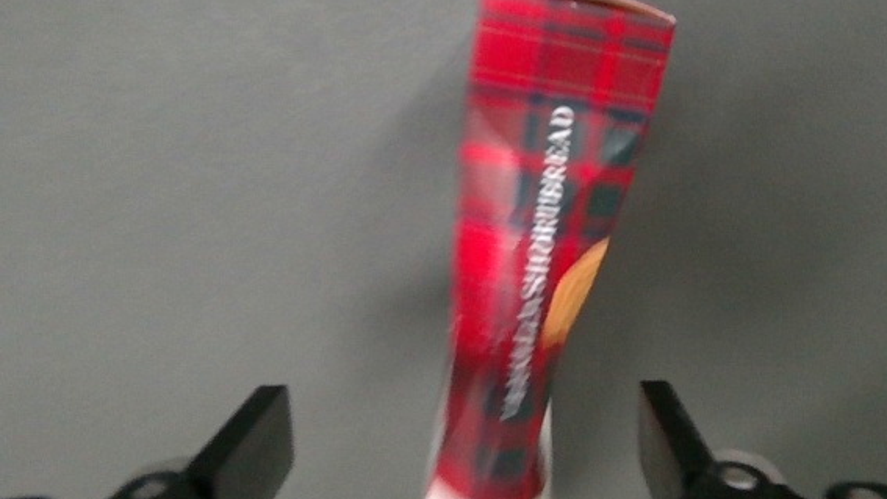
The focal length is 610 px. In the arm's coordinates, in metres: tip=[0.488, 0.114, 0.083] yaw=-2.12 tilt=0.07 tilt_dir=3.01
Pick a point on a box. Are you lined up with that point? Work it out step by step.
Box: at (556, 233)
Where the gripper would land: (459, 387)
Offset right in the image ≈ 0.023 m
Offset up in the image ≈ 0.048 m
Image right, in the arm's axes = (cos(yaw), sin(yaw)) = (cos(-2.12), sin(-2.12)) = (-0.522, -0.853)
Image up, in the arm's axes = (-sin(yaw), cos(yaw)) = (0.853, -0.522)
Move = offset right × image right + offset up × image up = 0.023 × (-0.522, -0.853) + 0.048 × (0.853, -0.522) = (0.029, -0.045) m
Target = tip + move = (0.488, 0.114) + (0.029, -0.045) = (0.517, 0.069) m
Distance to move = √(0.029² + (-0.045)²) = 0.054 m
Lined up (within 0.02 m)? 0.054 ≥ 0.02, so no
